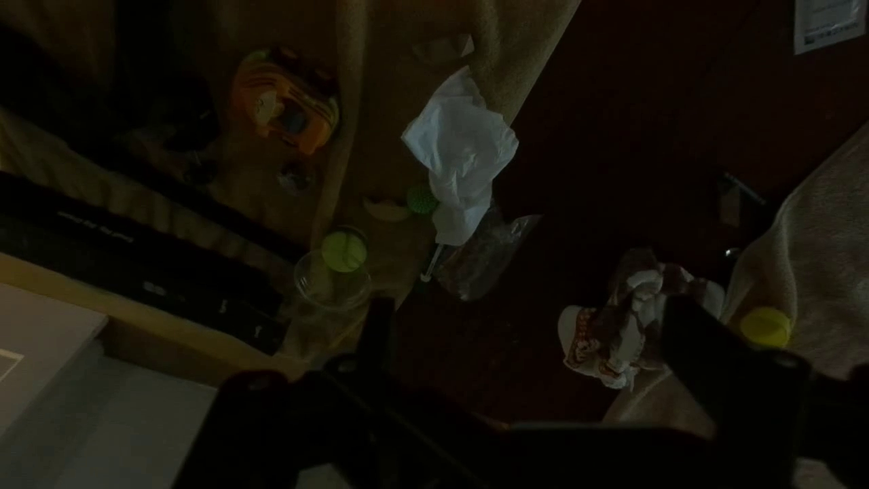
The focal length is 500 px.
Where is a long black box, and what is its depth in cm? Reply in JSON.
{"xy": [136, 250], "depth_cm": 67.9}
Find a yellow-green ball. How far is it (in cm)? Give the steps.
Pixel: (344, 250)
Opposite edges: (334, 231), (354, 271)
Span in the image = √((354 − 334)² + (271 − 231)²) = 45 px
Real span ≈ 5.9 cm
Depth = focal length × real span ÷ span in the image = 500 × 5.9 ÷ 45 = 65.6 cm
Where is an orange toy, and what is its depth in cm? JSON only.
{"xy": [286, 102], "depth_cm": 54.3}
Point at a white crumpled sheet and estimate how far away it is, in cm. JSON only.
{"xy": [466, 149], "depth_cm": 57.0}
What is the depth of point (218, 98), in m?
0.595
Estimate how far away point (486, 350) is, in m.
0.834
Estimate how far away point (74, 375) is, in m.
1.838
